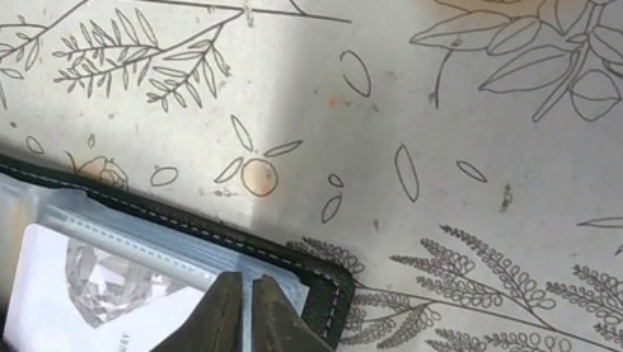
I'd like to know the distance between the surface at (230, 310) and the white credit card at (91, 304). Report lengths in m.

They're about 0.061 metres apart.

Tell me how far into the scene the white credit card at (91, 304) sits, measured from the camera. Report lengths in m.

It's about 0.161 metres away.

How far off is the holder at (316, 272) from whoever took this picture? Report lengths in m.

The holder at (316, 272) sits about 0.158 metres away.

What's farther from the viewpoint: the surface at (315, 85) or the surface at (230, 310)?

The surface at (315, 85).

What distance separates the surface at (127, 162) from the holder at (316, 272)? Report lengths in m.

About 0.057 metres apart.

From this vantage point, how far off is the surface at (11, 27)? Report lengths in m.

Roughly 0.167 metres.

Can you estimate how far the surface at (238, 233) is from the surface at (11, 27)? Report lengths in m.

Looks like 0.081 metres.

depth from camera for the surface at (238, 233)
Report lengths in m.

Maybe 0.163 metres.

